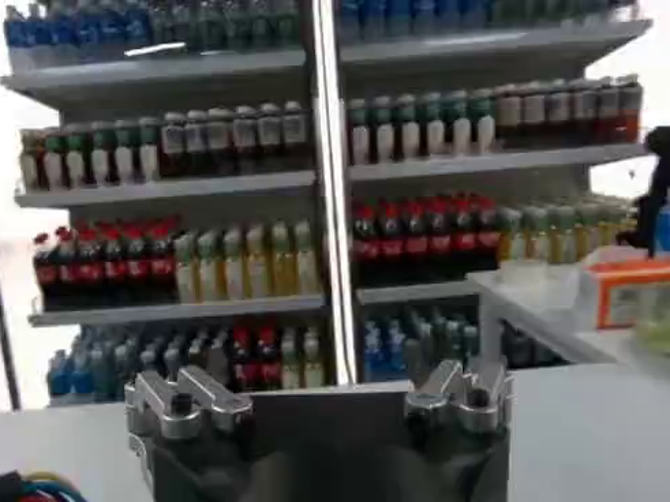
Question: Is the spot at (631, 139) at less than 0.87 m from the camera? Write 1 for yes and 0 for no.
Answer: 0

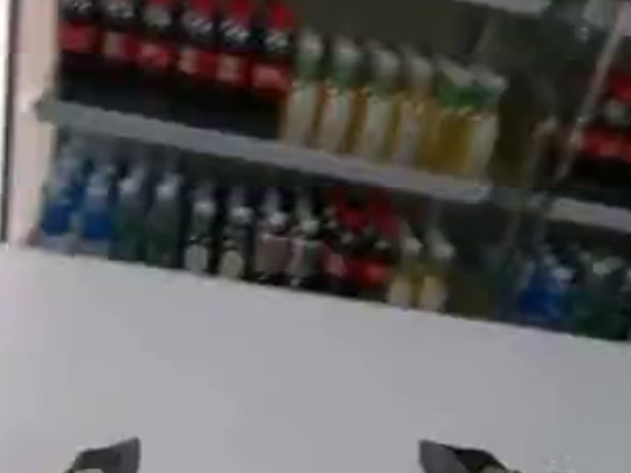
Question: Is the spot at (269, 34) at less than 0.72 m from the camera? Write 1 for yes and 0 for no.
Answer: 0

